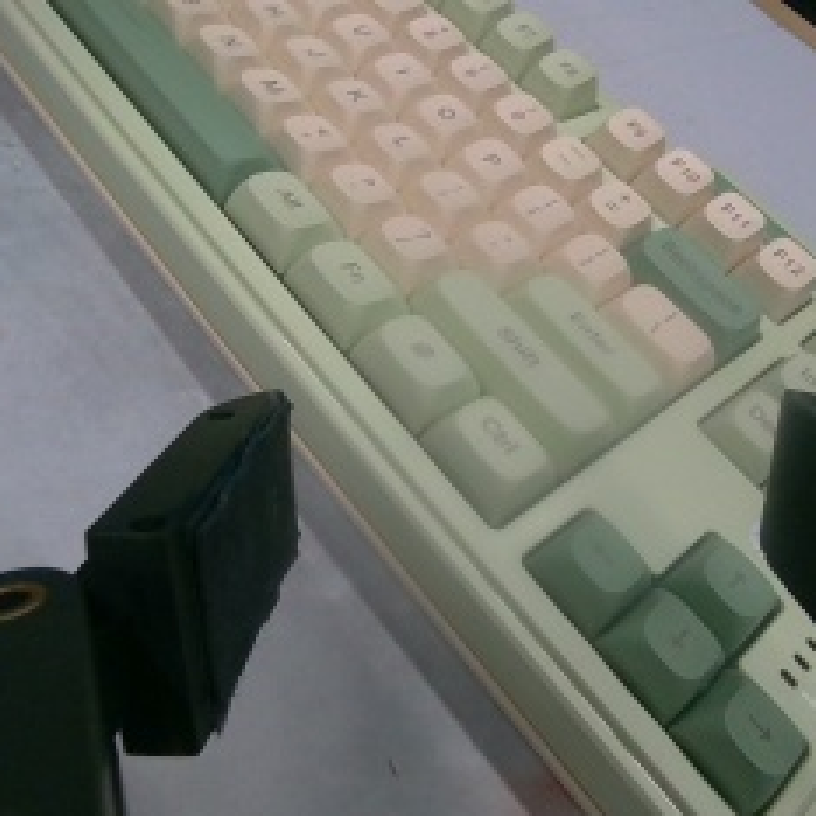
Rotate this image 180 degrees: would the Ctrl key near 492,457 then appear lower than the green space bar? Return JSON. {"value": "no"}
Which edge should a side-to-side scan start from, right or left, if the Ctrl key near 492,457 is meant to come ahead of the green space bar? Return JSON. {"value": "right"}
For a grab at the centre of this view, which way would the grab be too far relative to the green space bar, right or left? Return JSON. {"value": "right"}
